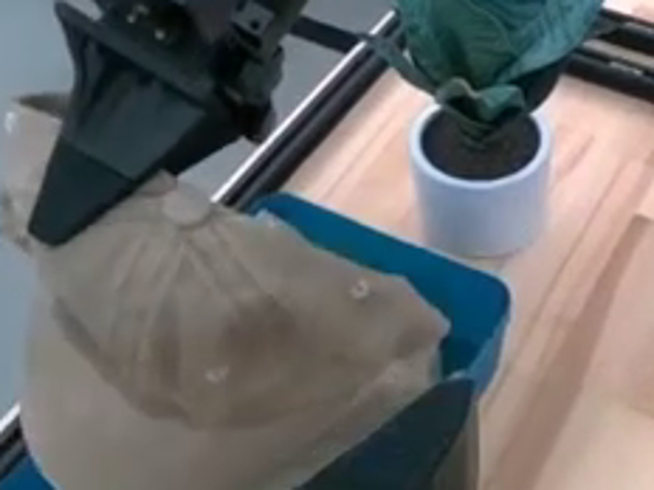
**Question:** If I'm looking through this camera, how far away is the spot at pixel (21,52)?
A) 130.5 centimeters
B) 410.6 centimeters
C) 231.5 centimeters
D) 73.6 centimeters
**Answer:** C)

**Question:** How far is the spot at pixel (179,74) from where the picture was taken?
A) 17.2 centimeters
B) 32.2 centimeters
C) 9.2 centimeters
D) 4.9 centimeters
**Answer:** B)

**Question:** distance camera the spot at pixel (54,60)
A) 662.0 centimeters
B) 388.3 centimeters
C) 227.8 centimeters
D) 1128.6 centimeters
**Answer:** C)

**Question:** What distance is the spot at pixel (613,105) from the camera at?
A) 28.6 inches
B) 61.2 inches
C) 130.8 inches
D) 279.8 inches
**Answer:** A)

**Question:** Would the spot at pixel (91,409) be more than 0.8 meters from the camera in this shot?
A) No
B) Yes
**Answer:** A)

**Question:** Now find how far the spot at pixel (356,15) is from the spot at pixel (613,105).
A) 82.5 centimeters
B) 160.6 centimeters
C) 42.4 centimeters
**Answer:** B)

